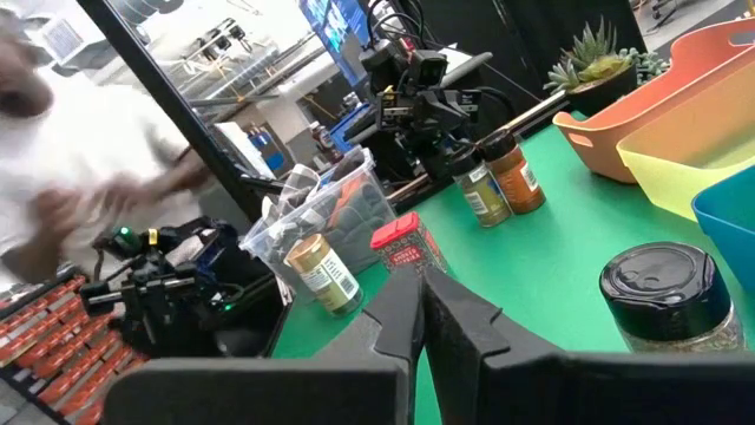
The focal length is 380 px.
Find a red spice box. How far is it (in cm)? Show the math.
Position in the image: (405, 246)
Edge pixels: (384, 265), (433, 238)
Size in pixels = √((433 - 384)² + (265 - 238)²) = 56 px
Real size ≈ 7.0 cm
Distance from the camera = focal length · real size / size in pixels = 380 · 7.0 / 56 = 47.5 cm
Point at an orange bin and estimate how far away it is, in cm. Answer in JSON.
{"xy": [706, 58], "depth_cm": 45.3}
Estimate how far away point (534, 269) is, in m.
0.384
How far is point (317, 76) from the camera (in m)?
3.875
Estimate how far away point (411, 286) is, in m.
0.089
